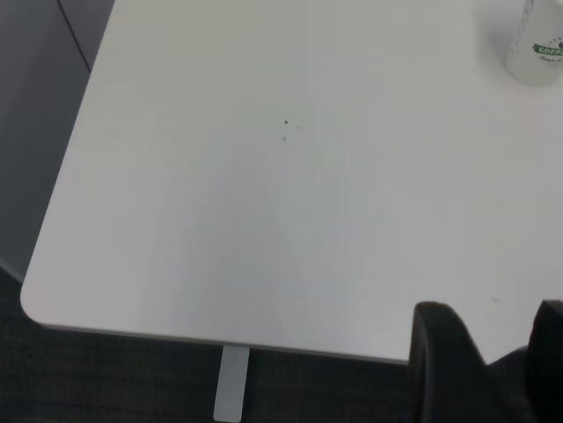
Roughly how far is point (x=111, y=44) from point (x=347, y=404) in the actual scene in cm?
95.5

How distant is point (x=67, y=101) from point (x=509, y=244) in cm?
90.6

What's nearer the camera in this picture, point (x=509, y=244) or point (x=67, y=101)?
point (x=509, y=244)

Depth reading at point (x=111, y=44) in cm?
60.8

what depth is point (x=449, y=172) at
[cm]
53.8

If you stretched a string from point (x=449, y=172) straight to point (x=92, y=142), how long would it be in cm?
36.2

